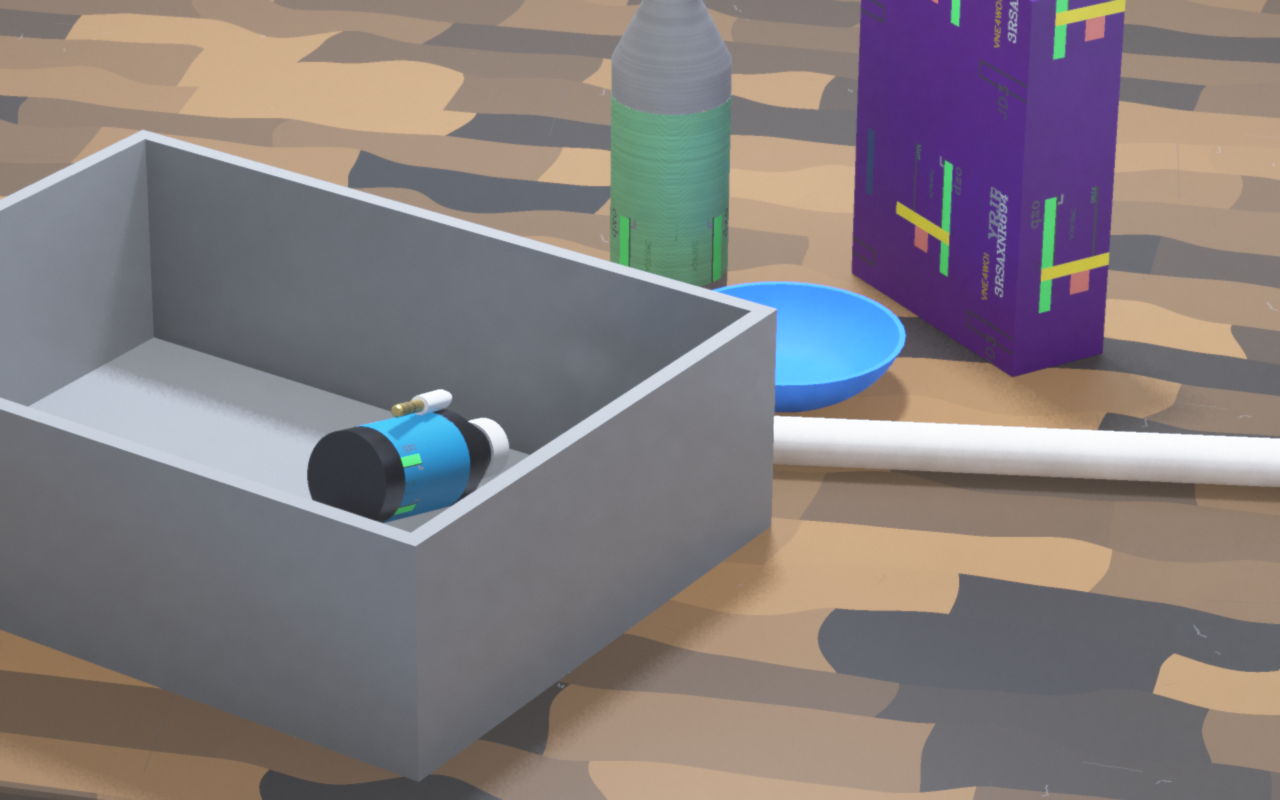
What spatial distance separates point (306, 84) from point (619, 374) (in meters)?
0.58

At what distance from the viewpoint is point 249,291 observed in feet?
7.49

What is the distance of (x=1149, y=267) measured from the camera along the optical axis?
8.012ft

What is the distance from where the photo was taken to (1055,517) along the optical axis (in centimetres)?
216.5

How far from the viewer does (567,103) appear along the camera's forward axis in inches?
104.52

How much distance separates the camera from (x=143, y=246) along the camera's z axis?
7.575 ft

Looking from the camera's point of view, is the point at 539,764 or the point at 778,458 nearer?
the point at 539,764

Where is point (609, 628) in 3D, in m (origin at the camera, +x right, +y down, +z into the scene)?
(-0.015, 0.109, 2.040)

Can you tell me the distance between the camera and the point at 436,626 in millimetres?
1907

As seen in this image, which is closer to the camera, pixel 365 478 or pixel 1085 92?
pixel 365 478

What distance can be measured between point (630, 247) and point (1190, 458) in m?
0.36

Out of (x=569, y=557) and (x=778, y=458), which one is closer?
(x=569, y=557)

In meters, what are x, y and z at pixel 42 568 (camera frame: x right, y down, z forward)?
(-0.281, 0.079, 2.017)

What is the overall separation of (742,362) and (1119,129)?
612 mm

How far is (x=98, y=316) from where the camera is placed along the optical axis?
2291 millimetres

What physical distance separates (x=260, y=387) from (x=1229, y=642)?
21.67 inches

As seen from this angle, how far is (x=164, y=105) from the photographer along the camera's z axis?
8.678 feet
